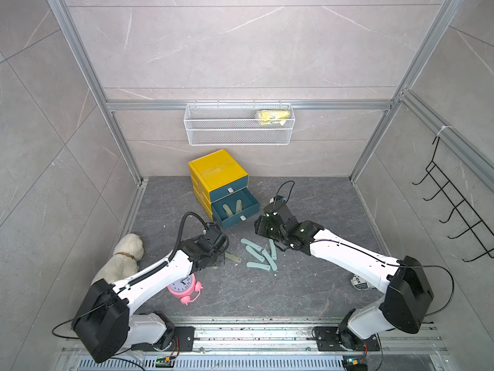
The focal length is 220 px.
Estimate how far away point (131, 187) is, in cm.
121.8
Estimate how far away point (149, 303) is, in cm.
83.1
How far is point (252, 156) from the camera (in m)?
1.18
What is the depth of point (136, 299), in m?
0.45
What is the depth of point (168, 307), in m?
0.82
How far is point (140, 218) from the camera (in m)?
1.07
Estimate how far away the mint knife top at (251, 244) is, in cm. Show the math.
True span ≈ 10.0 cm
Opposite edges: (240, 239), (262, 249)
Apparent span = √((262 - 240)² + (249 - 239)²) = 24 px
Distance = focal length · true span / apparent span = 220 · 10.0 / 24 = 91.7 cm
